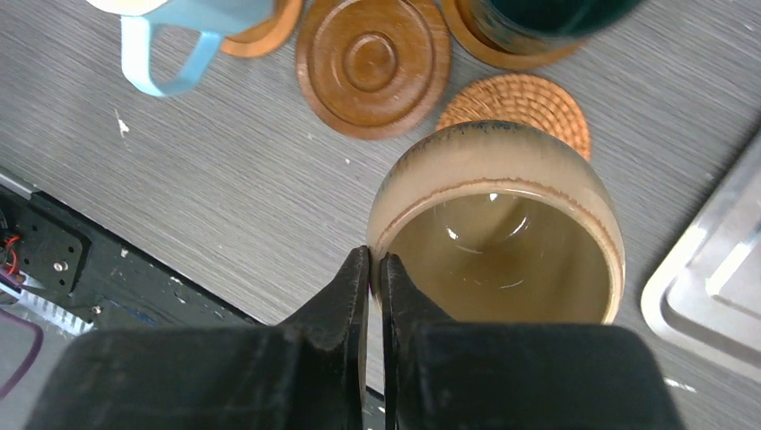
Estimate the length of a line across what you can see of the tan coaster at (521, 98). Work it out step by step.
Actual span ~ 8.8 cm
Edges: (456, 96), (586, 123)
Span in the image = sqrt((586 - 456)**2 + (123 - 96)**2) = 133 px
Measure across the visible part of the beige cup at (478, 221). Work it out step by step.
Actual span ~ 8.1 cm
Edges: (369, 221), (616, 221)
Span in the image = 616 - 369 = 247 px
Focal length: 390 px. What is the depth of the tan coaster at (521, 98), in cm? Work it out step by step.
Distance = focal length * actual span / span in the image = 390 * 8.8 / 133 = 25.8 cm
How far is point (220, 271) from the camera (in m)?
0.35
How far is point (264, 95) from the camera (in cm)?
29.7
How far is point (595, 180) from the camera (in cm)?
12.8
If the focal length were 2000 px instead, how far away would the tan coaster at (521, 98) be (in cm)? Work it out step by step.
Distance = focal length * actual span / span in the image = 2000 * 8.8 / 133 = 132.3 cm
